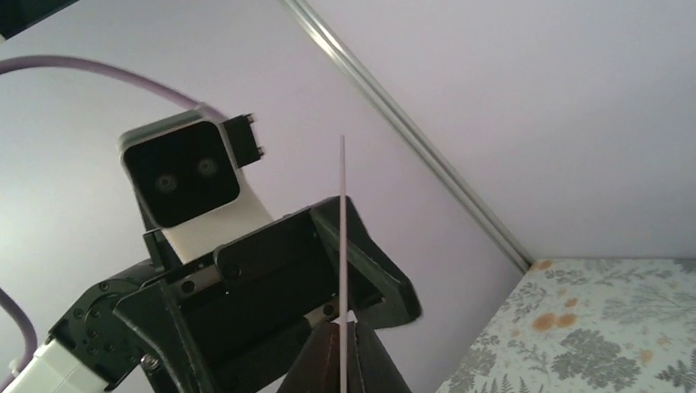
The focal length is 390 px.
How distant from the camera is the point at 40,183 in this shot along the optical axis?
1.962ft

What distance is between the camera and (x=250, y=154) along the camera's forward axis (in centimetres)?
18.2

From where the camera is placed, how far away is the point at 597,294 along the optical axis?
622mm

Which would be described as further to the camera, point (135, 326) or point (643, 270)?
point (643, 270)

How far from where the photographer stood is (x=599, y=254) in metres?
0.678

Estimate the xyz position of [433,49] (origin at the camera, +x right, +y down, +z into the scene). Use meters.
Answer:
(0.133, -0.231, 0.621)

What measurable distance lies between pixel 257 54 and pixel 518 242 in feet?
2.137

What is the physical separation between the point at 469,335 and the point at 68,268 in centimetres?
72.9

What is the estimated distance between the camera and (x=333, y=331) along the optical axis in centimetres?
8.4

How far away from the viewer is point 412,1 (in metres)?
0.584

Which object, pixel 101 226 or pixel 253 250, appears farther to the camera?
pixel 101 226

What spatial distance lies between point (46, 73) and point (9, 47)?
65 mm

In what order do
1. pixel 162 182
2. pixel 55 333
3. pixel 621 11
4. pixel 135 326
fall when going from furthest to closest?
pixel 621 11 > pixel 55 333 > pixel 162 182 > pixel 135 326

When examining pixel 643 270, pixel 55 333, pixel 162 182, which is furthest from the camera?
pixel 643 270

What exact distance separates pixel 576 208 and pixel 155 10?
2.632ft

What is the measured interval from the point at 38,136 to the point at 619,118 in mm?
833

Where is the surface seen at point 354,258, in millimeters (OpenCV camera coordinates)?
(2, 24, 151)

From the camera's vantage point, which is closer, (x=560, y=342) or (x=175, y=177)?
(x=175, y=177)

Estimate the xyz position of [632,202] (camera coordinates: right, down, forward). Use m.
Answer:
(0.403, 0.009, 0.557)

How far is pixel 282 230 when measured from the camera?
18.5 cm

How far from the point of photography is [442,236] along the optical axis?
0.803 meters

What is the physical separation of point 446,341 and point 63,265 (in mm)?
689

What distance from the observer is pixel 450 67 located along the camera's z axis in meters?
0.623
